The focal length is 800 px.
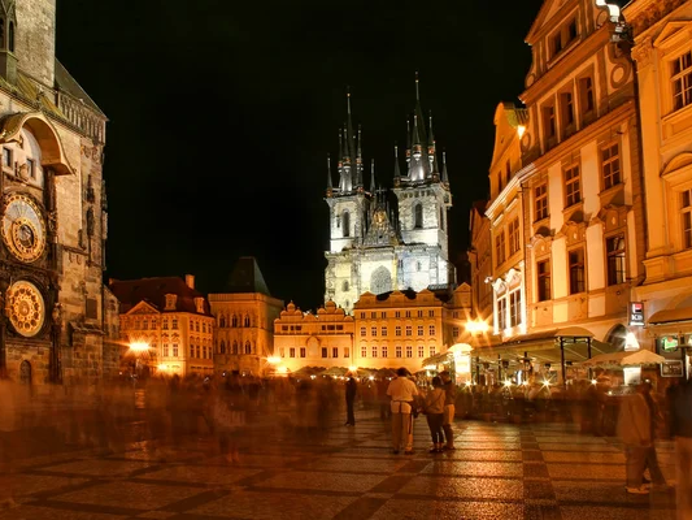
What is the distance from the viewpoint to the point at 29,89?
110 ft

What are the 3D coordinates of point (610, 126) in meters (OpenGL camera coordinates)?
(7.61, 3.82, -22.78)

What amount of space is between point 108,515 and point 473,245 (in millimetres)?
43190

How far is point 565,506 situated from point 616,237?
15.0 metres

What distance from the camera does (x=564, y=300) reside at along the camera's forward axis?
2515cm

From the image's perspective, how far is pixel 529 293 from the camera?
1098 inches

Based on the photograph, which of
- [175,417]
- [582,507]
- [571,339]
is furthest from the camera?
[571,339]

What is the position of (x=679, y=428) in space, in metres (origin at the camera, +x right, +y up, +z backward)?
(3.42, -1.73, -8.13)

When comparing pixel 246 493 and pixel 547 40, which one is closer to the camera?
pixel 246 493

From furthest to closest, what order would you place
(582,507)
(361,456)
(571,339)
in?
1. (571,339)
2. (361,456)
3. (582,507)

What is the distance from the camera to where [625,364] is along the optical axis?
18.5 metres

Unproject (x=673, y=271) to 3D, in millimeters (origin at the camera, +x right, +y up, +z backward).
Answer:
(7991, -270, -19347)

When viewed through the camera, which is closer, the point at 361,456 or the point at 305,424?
the point at 361,456

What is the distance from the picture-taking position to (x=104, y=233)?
129 ft

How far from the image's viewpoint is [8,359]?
30453mm

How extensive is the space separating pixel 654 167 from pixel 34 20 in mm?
27321

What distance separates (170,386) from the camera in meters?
18.9

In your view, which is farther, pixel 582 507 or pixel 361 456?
pixel 361 456

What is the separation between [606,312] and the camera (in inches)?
894

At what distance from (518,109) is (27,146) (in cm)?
1986

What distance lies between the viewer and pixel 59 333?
1330 inches

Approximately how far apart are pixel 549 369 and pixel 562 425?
25.7 ft

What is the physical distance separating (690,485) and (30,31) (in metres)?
34.9
